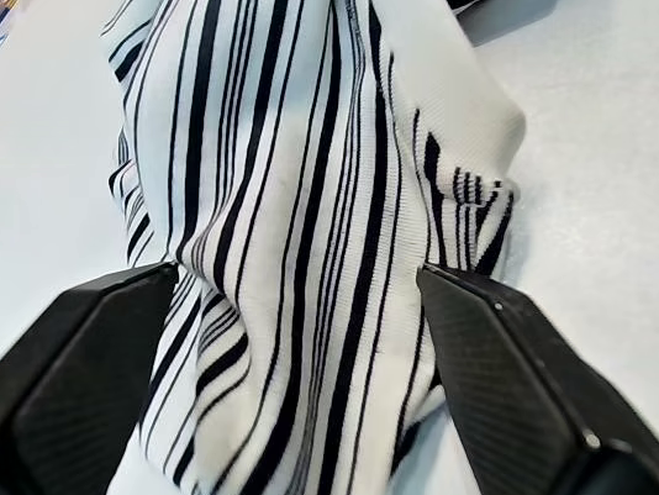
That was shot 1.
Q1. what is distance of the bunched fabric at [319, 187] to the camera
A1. about 12.0 cm

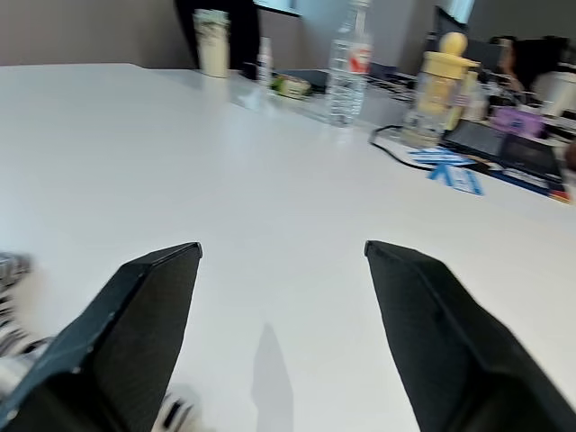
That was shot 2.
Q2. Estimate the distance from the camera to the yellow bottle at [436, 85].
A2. about 50.8 cm

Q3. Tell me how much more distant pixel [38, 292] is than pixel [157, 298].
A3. about 10.6 cm

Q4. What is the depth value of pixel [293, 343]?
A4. about 18.0 cm

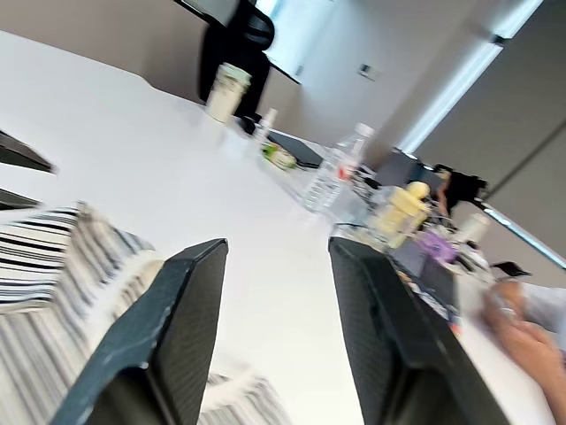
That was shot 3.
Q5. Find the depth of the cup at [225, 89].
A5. about 77.0 cm

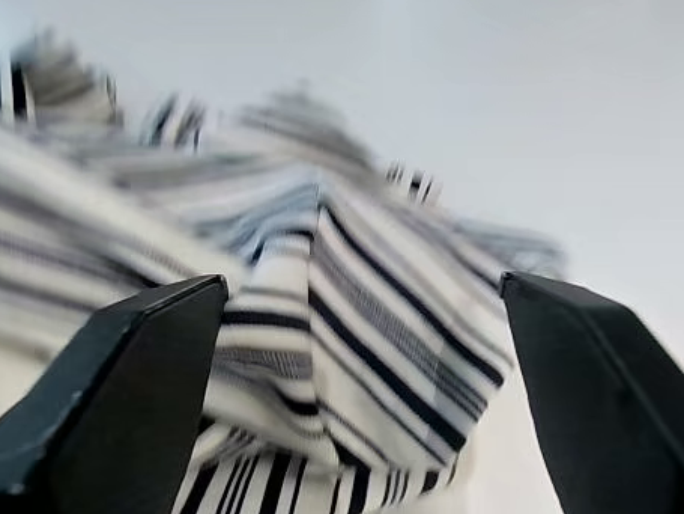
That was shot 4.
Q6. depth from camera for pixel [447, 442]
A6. about 12.4 cm

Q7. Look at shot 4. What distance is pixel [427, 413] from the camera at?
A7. about 12.6 cm

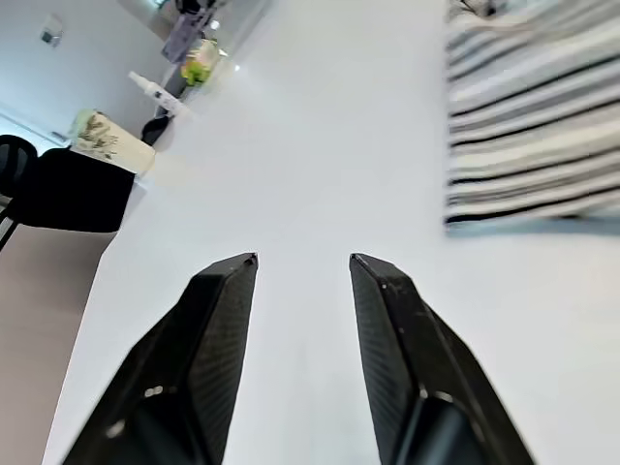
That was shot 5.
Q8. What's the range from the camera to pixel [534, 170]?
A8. about 11.3 cm

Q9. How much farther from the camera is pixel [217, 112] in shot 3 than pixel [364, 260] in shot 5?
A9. 71.4 cm

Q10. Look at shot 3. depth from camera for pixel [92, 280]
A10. about 22.9 cm

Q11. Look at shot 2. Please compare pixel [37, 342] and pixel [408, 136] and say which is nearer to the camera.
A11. pixel [37, 342]

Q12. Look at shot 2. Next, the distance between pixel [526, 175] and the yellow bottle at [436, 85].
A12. about 24.8 cm

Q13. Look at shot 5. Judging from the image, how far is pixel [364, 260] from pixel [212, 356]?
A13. about 5.0 cm

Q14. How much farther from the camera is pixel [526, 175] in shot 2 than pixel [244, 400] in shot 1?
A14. 43.6 cm

